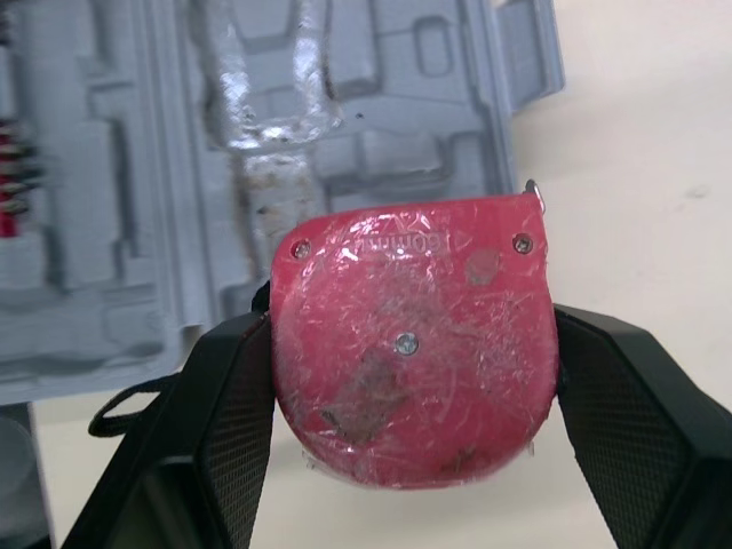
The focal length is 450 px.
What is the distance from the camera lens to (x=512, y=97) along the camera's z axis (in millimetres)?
171

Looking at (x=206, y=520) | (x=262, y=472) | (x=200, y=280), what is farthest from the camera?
(x=200, y=280)

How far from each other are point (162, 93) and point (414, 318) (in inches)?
5.52

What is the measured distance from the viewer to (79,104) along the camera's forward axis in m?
0.172

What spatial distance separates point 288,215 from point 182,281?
0.151 ft

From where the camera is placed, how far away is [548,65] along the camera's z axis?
15.7cm

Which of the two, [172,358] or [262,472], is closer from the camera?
[262,472]

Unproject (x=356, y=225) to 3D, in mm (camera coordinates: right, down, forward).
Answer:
(-2, -10, 94)

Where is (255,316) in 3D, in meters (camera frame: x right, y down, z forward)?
(-0.023, 0.008, 0.094)

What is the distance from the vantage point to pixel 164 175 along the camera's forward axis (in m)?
0.167

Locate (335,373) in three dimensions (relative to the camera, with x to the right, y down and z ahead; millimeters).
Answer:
(-6, 19, 89)

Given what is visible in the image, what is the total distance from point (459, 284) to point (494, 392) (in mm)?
22

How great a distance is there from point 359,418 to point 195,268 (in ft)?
0.342

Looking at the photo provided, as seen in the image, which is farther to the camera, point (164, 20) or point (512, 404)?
point (164, 20)

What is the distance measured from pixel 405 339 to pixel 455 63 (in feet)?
0.434

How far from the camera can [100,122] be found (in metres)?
0.171

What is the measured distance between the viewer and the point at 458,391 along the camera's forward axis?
8.6 cm

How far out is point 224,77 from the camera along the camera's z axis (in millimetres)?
177

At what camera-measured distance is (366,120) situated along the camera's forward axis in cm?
17.6

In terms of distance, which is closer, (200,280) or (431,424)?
(431,424)

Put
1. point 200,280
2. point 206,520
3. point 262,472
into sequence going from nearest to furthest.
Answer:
point 206,520 < point 262,472 < point 200,280

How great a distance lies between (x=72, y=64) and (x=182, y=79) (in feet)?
0.152

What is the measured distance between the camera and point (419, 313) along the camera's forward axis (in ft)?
0.292
